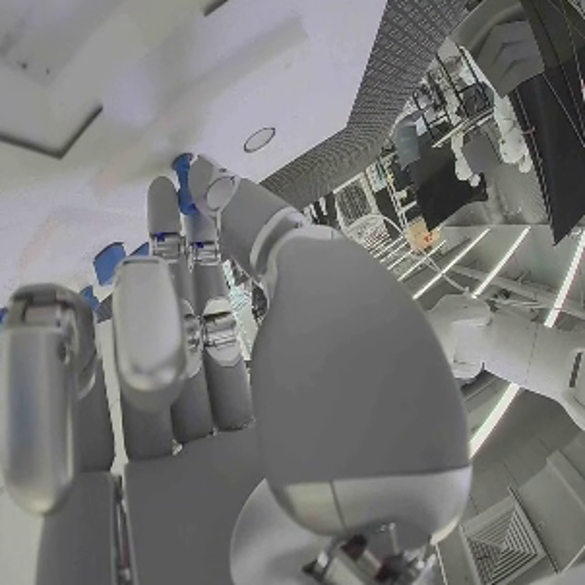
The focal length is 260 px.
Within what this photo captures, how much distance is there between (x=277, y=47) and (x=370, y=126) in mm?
238

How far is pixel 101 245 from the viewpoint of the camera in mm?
137

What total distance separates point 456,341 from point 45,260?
0.521m

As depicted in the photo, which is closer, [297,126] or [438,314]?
[297,126]

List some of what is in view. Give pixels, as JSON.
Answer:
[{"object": "board", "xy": [33, 45]}]

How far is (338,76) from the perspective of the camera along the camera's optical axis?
0.444 ft

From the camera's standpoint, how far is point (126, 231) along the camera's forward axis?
0.145 m

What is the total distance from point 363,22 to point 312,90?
0.147ft

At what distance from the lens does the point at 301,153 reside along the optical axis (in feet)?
0.755

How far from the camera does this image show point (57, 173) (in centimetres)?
6.8

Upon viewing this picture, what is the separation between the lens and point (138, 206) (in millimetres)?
128

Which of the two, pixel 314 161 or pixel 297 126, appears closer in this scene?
pixel 297 126

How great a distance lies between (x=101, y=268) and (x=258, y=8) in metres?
0.156

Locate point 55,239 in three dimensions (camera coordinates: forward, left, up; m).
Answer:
(0.099, 0.123, 0.021)

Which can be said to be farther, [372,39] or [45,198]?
[372,39]

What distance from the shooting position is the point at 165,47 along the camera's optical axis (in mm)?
56

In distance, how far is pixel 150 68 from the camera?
59mm

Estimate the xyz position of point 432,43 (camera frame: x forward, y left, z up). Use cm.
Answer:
(15.3, -11.5, 15.1)
